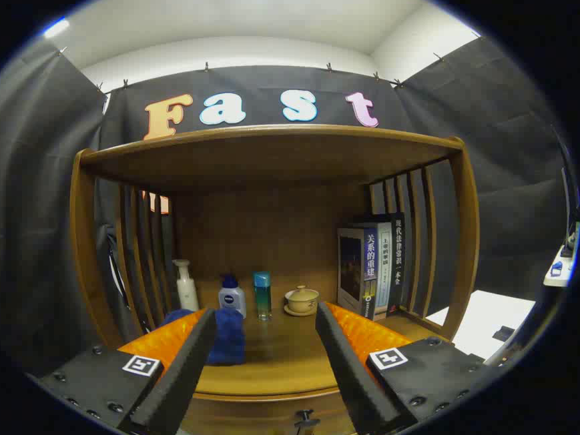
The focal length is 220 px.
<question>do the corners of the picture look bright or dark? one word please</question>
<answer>dark</answer>
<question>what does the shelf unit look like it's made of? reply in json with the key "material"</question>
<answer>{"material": "wood"}</answer>
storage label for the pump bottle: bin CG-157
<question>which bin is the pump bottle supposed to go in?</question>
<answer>bin CG-157</answer>
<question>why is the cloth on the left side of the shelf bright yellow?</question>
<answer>it's actually blue</answer>
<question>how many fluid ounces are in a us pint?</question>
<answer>there are 16 fluid ounces in a us pint.</answer>
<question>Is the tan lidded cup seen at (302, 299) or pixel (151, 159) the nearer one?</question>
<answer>pixel (151, 159)</answer>
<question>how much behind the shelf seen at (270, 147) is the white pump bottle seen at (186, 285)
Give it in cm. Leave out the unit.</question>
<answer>19.6</answer>
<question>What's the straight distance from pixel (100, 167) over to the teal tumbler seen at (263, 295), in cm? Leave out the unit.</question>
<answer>45.1</answer>
